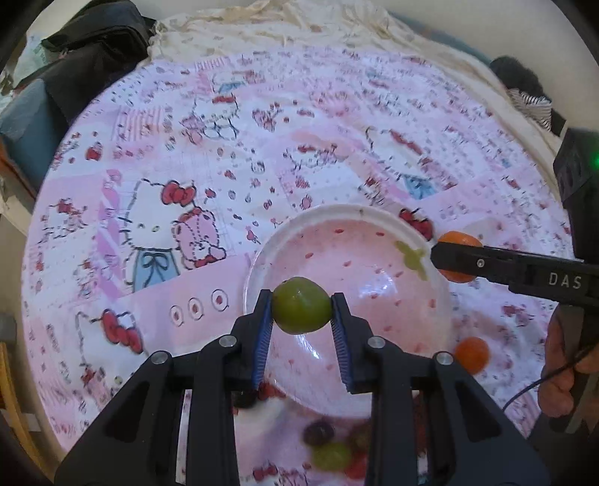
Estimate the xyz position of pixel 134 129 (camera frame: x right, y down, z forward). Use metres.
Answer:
(-0.245, -0.162, 0.244)

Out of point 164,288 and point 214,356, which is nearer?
point 214,356

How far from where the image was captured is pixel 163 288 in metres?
0.17

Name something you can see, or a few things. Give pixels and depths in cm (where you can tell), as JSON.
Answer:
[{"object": "orange", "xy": [458, 239], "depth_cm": 13.9}, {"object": "green grape", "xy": [331, 455]}, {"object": "green fruit", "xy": [301, 305], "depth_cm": 10.5}, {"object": "pink cartoon-print tablecloth", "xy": [149, 157], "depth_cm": 23.6}, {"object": "clear plastic bowl", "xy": [284, 232]}]

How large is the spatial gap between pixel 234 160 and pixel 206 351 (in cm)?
23.5

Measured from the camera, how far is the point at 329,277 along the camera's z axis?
8.57 inches

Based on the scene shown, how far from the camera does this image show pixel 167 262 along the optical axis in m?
0.18

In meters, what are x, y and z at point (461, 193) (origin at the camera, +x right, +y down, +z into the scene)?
(0.231, -0.068, 0.270)

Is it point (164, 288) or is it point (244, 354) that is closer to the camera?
point (244, 354)

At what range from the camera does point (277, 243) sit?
0.668 ft

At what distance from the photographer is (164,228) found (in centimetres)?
19.7

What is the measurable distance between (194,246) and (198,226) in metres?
0.02

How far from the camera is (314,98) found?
13.50 inches

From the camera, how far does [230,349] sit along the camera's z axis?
0.07m

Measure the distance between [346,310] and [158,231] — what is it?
19.0 centimetres

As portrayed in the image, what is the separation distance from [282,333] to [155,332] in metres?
0.11

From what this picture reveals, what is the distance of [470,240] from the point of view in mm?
136

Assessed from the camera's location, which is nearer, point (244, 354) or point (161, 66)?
point (244, 354)
